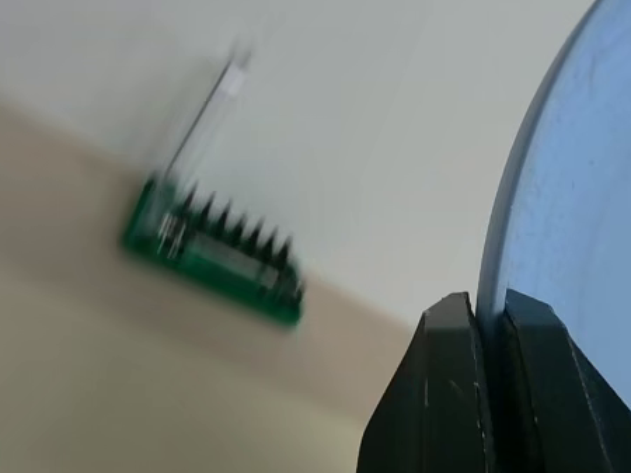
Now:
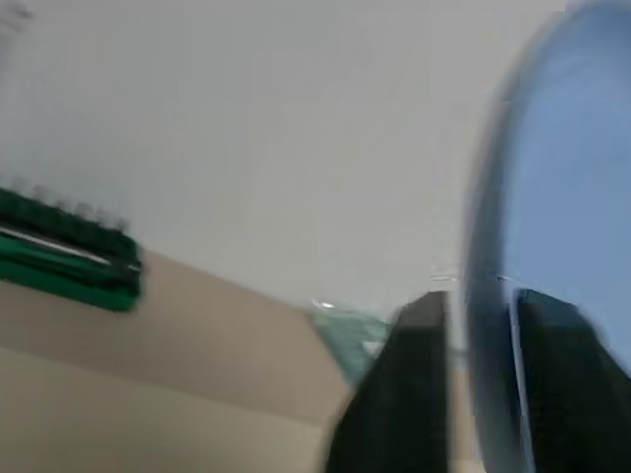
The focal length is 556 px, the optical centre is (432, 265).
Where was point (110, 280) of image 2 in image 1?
[278, 299]
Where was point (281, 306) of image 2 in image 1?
hidden
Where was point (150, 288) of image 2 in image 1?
[307, 309]
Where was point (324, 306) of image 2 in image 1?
hidden
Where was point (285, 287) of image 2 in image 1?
hidden
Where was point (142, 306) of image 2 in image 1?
[301, 326]
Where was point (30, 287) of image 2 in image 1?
[217, 300]
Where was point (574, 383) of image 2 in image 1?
on the gripper
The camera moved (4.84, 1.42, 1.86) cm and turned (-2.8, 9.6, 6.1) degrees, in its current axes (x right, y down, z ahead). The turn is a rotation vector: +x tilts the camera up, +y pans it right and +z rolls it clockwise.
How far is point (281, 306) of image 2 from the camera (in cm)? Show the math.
Same point in image 1: hidden, so can't triangulate
Estimated depth ≈ 64.1 cm
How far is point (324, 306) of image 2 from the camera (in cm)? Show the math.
Same point in image 1: hidden, so can't triangulate
Estimated depth ≈ 66.9 cm
